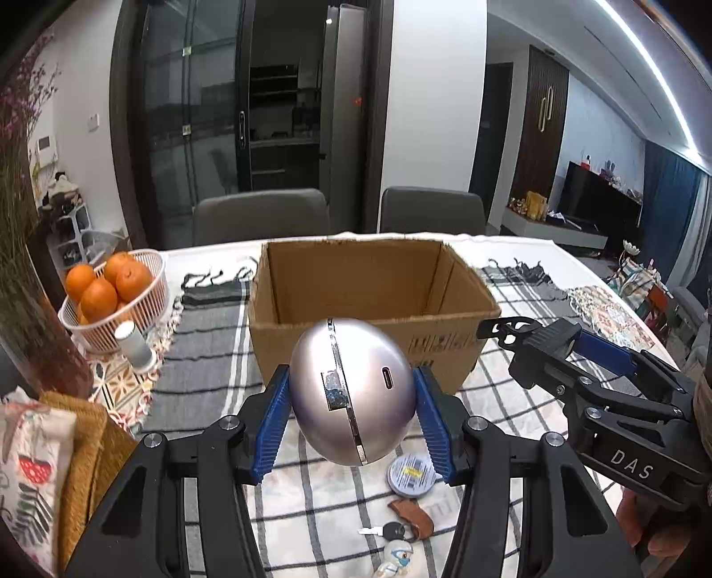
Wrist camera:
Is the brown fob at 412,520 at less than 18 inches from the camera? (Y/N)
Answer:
Y
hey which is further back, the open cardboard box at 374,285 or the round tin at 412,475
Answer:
open cardboard box
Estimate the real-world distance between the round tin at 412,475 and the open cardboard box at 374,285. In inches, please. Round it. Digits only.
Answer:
10
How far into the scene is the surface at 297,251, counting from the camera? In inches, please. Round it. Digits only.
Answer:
13
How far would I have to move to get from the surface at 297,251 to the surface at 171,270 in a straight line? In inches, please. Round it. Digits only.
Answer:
17
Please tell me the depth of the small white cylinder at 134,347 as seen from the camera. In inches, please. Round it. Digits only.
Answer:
12
